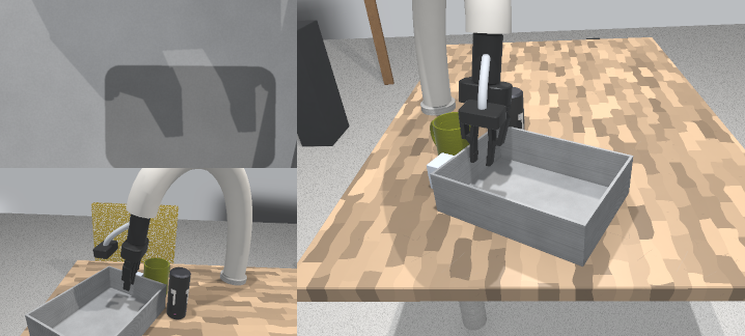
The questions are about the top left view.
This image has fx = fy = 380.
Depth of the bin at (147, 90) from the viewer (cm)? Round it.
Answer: about 16 centimeters
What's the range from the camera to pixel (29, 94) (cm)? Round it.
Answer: about 16 centimeters
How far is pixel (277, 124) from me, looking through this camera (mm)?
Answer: about 159 millimeters
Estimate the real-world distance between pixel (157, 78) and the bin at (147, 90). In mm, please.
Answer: about 7 millimeters
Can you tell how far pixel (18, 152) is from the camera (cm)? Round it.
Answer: about 16 centimeters
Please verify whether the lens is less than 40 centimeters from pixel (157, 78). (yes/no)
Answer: yes
